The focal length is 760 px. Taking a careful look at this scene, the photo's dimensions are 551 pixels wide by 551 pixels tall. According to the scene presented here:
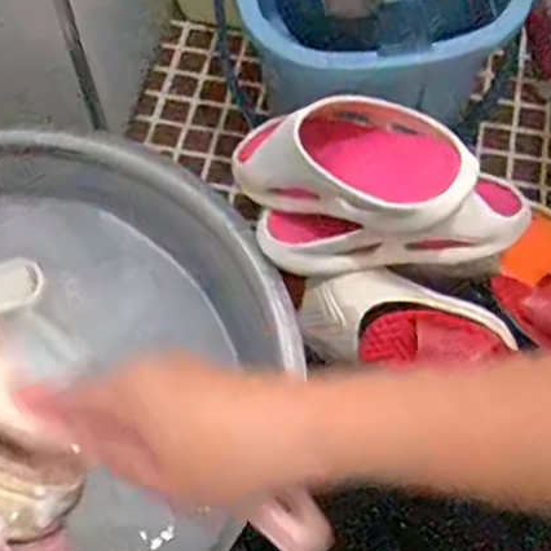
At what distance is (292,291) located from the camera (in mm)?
771

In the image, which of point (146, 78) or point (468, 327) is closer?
point (468, 327)

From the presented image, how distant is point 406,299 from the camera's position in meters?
0.747

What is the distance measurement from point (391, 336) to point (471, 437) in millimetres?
372

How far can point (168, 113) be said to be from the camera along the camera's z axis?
1.067m

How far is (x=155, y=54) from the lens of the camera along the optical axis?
1111mm

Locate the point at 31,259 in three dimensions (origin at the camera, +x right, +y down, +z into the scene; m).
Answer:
(-0.264, -0.017, 0.835)

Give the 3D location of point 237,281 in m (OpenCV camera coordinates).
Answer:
(-0.042, 0.007, 0.843)

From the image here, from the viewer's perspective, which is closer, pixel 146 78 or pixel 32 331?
pixel 32 331

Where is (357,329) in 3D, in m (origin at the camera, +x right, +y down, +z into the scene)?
(0.081, 0.053, 0.743)

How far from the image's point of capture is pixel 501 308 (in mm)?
763

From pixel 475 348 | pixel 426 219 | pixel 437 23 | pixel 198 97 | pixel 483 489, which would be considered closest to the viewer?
pixel 483 489

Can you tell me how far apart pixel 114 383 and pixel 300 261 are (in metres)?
0.230

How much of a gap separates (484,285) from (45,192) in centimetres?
47.7

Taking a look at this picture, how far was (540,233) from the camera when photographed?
0.867 m

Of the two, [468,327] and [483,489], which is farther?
[468,327]

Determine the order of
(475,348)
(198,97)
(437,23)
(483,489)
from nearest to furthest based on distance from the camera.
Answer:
(483,489), (475,348), (437,23), (198,97)

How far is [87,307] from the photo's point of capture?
845mm

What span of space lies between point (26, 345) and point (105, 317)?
0.095m

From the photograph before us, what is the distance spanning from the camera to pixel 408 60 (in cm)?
71.3

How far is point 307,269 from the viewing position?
2.451 feet

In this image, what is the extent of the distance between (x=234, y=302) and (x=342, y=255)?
0.159m

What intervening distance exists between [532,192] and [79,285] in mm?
578
